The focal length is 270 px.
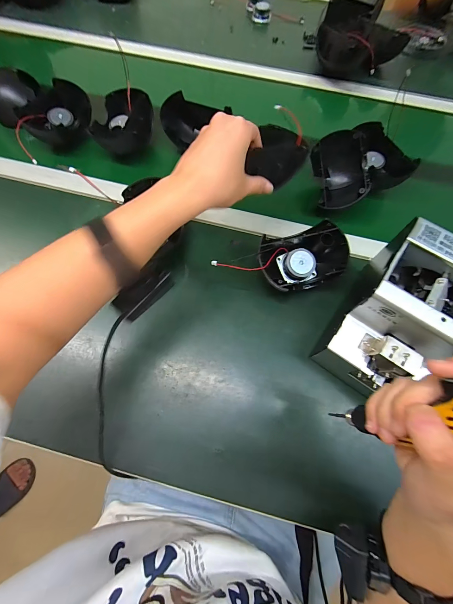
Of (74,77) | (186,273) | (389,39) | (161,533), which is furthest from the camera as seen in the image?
(74,77)

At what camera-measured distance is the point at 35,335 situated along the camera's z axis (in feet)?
0.73

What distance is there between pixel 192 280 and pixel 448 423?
35.3 centimetres

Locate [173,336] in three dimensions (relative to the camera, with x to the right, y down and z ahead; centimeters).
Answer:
(-8.0, 5.2, 41.4)

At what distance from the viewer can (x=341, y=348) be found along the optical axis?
330 millimetres

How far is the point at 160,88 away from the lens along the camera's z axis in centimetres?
68.1

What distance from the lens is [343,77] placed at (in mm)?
663

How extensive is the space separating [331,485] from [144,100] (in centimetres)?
68.7

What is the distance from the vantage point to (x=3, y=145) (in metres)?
0.71

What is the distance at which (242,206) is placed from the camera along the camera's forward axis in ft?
1.87

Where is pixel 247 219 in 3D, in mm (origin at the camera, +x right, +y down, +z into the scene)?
(37, -148, 489)

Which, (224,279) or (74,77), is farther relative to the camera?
(74,77)

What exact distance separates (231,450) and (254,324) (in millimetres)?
173

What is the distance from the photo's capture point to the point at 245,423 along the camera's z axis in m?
0.37

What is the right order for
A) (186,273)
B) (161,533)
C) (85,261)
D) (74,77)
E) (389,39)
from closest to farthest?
1. (85,261)
2. (161,533)
3. (186,273)
4. (389,39)
5. (74,77)

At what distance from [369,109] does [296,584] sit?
105.3 centimetres

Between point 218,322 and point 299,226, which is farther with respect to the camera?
point 299,226

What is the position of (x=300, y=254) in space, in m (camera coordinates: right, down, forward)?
(0.112, -0.071, 0.411)

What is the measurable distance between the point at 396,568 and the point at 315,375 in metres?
0.20

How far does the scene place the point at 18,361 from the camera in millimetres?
222

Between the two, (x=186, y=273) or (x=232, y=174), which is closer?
(x=232, y=174)

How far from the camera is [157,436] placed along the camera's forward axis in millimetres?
361

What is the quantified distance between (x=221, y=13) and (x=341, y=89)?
0.43 m
